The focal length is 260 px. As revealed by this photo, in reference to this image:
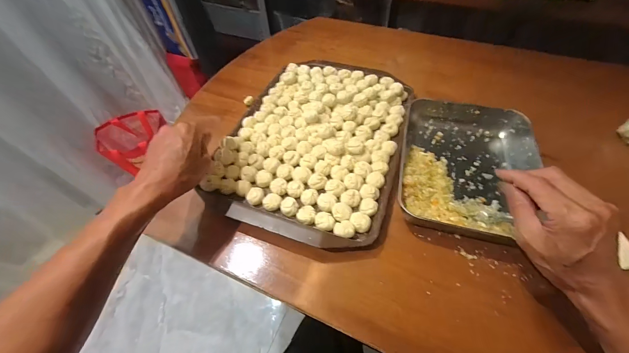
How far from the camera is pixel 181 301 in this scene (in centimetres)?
111.9

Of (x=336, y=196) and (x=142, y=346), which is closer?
(x=336, y=196)

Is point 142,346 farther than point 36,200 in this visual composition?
No

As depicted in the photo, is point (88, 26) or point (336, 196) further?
point (88, 26)

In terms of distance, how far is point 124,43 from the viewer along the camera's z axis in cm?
122.0

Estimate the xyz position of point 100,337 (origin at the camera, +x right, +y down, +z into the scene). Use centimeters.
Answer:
(-85.5, 64.4, 105.7)

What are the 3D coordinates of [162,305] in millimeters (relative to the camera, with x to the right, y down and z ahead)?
(-641, 547, 1118)

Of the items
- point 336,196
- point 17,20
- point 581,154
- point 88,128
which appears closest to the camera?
point 336,196

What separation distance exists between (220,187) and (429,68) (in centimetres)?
58.9

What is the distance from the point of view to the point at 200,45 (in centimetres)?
133.6

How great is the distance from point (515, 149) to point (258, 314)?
1.026 m

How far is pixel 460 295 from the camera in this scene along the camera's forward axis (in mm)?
332

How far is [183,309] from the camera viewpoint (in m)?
1.101

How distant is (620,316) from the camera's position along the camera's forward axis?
0.799 ft

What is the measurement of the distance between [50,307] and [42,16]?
4.348 feet

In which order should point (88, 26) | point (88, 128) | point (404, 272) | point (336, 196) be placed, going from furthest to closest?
1. point (88, 128)
2. point (88, 26)
3. point (336, 196)
4. point (404, 272)

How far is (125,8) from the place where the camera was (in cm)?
117.2

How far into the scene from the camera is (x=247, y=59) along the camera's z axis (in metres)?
0.696

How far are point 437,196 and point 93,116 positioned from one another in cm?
152.2

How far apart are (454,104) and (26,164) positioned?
1618 millimetres

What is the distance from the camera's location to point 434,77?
0.678 meters

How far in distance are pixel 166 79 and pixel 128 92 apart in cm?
19.6

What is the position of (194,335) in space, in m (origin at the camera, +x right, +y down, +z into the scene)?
(-0.469, 0.619, 1.030)
